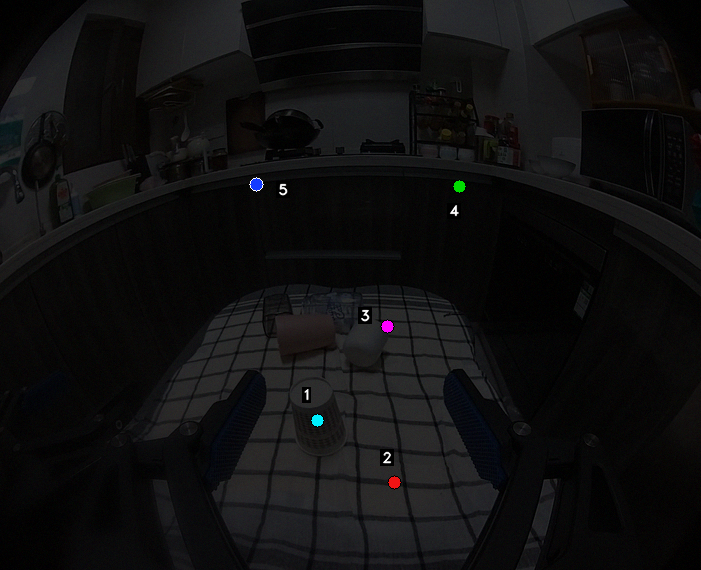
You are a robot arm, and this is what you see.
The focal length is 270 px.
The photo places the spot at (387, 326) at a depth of 56cm.
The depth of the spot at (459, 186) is 91cm.
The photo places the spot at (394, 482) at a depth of 27cm.
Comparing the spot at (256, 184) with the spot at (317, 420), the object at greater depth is the spot at (256, 184).
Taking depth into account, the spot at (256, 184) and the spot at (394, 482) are 108cm apart.
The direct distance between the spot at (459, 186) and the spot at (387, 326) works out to 68cm.
